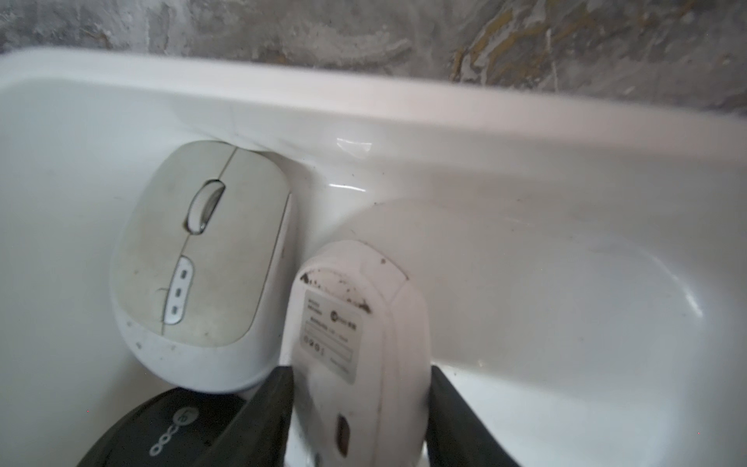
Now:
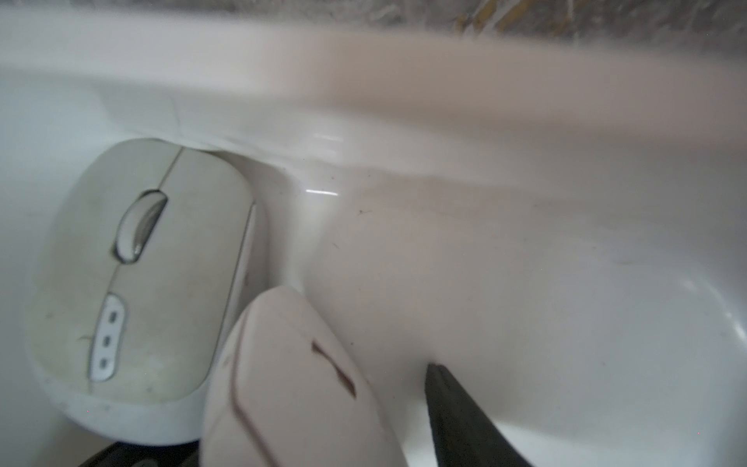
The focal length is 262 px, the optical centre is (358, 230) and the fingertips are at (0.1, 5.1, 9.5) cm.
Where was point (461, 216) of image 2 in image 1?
[461, 207]
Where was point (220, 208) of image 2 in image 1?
[264, 195]
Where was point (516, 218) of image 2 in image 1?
[507, 210]
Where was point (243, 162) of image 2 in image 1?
[282, 161]
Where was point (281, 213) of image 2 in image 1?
[308, 202]
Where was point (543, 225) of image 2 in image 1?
[529, 216]
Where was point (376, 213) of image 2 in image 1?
[387, 204]
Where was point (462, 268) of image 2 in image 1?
[461, 251]
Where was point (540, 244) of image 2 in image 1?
[527, 232]
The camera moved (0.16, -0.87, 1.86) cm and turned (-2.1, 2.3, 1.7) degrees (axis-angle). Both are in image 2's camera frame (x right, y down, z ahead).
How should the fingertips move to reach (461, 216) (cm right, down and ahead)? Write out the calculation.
Match in image 1: (461, 207)
Lens distortion: small
Corrected for the turn = (461, 207) rotated by (2.1, -2.3, -1.7) degrees = (449, 195)
Disparity in y = 195 - 216 = -21 px
Pixels from centre = 195 - 230 = -35 px
Depth = (focal length * move down - pixels from centre * move ahead) / disparity = (262 * (-0.87) - (-35) * 1.86) / (-21) = (-227.94 - (-65.1)) / (-21) = -162.84 / (-21) = 7.8 cm
Right of the camera = (x - centre x) * depth / focal length = (461 - 358) * 7.8 / 262 = 3.1 cm
Down from the camera = (y - centre y) * depth / focal length = (216 - 230) * 7.8 / 262 = -0.4 cm
From the fingertips = (right, down, depth) - fingertips = (3.1, -0.4, 7.8) - (0.1, 5.1, 9.5) = (3.0, -5.5, -1.7) cm
Between the fingers? no
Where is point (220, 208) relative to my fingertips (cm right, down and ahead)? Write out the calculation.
Match in image 1: (264, 195)
Lens distortion: small
Corrected for the turn = (264, 195) rotated by (2.1, -2.3, -1.7) degrees = (250, 188)
Disparity in x = 250 - 220 = 30 px
Pixels from centre = 250 - 358 = -108 px
Depth = (focal length * move right - pixels from centre * move ahead) / disparity = (262 * 0.16 - (-108) * 1.86) / 30 = (41.92 - (-200.88)) / 30 = 242.8 / 30 = 8.1 cm
Right of the camera = (x - centre x) * depth / focal length = (220 - 358) * 8.1 / 262 = -4.3 cm
Down from the camera = (y - centre y) * depth / focal length = (208 - 230) * 8.1 / 262 = -0.7 cm
From the fingertips = (right, down, depth) - fingertips = (-4.3, -0.7, 8.1) - (0.1, 5.1, 9.5) = (-4.4, -5.8, -1.4) cm
Between the fingers? no
